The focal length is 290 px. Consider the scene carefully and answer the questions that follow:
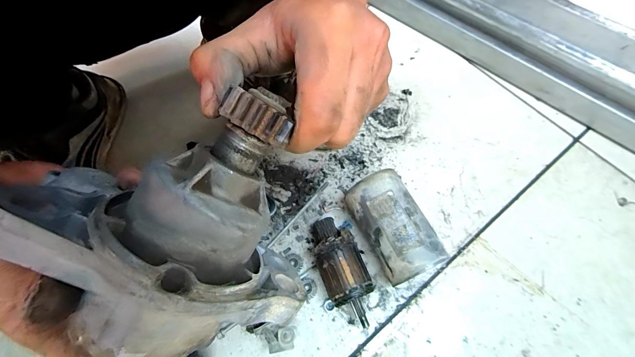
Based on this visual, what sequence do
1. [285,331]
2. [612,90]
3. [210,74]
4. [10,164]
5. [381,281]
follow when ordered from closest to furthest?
[210,74]
[10,164]
[285,331]
[381,281]
[612,90]

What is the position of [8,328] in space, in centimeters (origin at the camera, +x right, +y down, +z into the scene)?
(-14.3, 7.0, 13.4)

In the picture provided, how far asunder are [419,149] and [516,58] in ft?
0.658

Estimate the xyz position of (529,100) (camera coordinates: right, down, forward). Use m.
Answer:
(0.312, -0.114, 0.426)

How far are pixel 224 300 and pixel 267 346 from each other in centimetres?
20.5

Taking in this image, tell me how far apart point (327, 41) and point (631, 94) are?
45.1 centimetres

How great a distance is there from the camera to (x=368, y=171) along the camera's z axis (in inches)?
14.63

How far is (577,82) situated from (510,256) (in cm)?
25.7

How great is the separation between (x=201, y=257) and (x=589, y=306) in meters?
0.391

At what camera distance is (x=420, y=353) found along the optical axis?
281mm

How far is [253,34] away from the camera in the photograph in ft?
0.453

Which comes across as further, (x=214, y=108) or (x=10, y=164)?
(x=10, y=164)

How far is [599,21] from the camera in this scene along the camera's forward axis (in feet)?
1.090

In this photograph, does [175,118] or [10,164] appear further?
[175,118]

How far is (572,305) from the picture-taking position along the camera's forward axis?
0.987 ft

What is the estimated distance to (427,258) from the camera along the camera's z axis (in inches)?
10.22

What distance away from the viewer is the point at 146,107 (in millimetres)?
420

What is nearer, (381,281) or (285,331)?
(285,331)

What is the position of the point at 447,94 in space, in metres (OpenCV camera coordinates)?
(0.196, -0.127, 0.435)

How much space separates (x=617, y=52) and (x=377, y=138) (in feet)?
0.956

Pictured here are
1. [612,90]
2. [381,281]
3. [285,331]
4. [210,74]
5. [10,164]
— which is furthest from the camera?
[612,90]

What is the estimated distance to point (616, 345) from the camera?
284 mm

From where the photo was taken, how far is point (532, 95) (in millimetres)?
422
